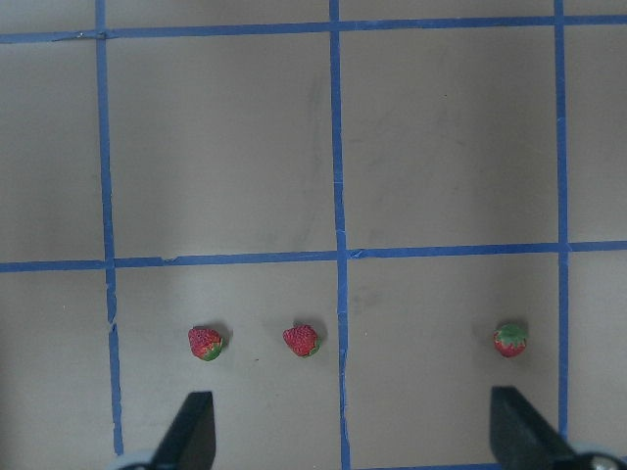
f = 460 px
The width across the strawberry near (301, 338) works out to 3.0 cm.
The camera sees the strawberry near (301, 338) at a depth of 45.4 cm.
